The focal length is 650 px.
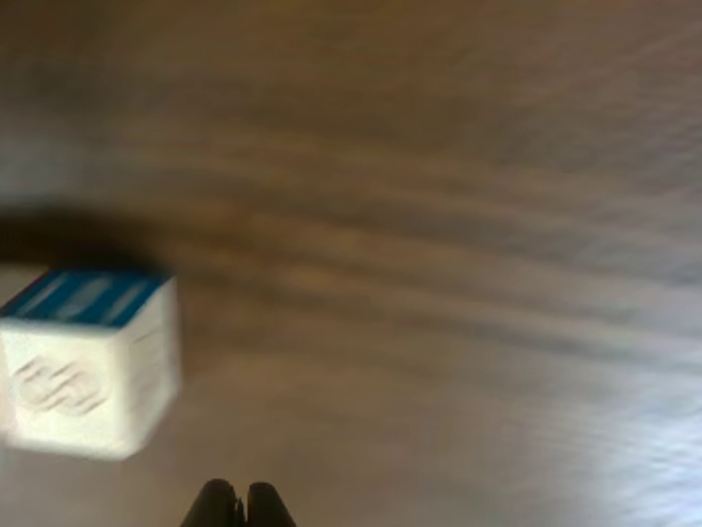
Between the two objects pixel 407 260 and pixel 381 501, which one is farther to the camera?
pixel 381 501

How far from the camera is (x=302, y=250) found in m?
0.146

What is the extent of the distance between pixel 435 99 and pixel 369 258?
0.117 feet

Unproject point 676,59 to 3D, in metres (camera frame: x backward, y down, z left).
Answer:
(-0.128, -0.036, -0.057)

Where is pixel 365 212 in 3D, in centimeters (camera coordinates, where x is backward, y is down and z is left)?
(-14.2, -1.1, -0.2)

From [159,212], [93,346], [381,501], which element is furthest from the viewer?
[381,501]

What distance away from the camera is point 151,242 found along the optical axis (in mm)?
147

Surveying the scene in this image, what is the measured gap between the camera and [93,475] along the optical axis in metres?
0.175

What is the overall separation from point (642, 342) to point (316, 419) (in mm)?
74

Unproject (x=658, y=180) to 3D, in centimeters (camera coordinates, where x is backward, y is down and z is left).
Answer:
(-13.6, -1.6, -5.7)

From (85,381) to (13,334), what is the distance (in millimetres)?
18

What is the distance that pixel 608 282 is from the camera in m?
0.144

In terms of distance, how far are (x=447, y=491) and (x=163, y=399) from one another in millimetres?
74

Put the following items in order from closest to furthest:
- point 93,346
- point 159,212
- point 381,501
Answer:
point 93,346, point 159,212, point 381,501

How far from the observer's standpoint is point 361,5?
5.00 inches

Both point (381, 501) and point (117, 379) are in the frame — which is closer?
point (117, 379)

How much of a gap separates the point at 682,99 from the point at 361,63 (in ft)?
0.192

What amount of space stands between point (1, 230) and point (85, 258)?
0.023 meters

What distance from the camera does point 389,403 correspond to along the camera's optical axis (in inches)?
6.26

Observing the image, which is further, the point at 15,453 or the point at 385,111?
the point at 15,453

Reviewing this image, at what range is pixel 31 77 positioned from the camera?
135 millimetres

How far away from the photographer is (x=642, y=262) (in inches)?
5.61

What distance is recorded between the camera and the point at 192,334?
156mm
